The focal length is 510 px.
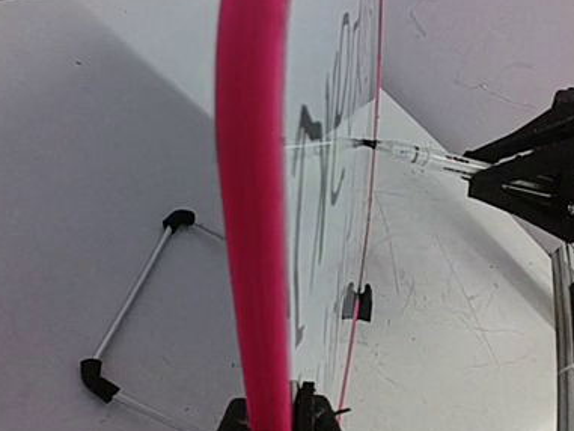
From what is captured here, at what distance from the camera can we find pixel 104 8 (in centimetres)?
46.7

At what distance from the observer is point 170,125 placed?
16.57 inches

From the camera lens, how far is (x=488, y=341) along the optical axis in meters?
0.508

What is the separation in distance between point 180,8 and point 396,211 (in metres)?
0.344

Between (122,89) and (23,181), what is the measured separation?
0.476 feet

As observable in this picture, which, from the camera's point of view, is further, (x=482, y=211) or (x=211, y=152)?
(x=482, y=211)

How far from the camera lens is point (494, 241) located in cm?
67.3

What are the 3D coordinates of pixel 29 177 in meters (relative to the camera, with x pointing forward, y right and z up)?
(0.304, -0.167, 0.022)

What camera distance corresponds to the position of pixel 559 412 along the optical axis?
50.7cm

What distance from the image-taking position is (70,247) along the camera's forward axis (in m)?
0.295

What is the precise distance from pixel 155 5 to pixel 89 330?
0.399 m

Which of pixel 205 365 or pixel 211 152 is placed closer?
pixel 205 365

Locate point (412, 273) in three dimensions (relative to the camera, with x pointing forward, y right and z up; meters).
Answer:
(0.501, 0.124, -0.059)

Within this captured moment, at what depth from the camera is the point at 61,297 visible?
27.2 centimetres

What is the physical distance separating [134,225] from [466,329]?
34.6cm

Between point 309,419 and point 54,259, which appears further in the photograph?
point 54,259

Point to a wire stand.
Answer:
(131,305)

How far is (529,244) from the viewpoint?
753 millimetres
